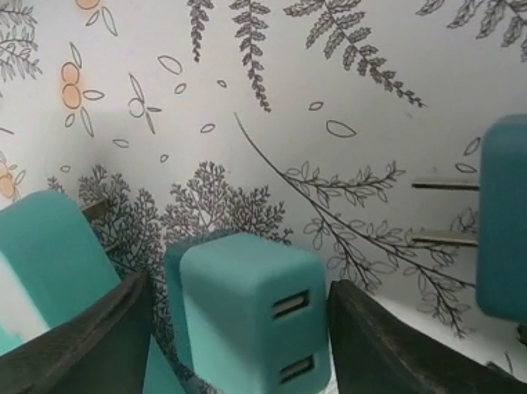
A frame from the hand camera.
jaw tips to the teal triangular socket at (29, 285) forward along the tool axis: 7 millimetres
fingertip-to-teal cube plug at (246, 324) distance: 19 millimetres
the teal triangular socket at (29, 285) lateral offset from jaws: 63 millimetres left
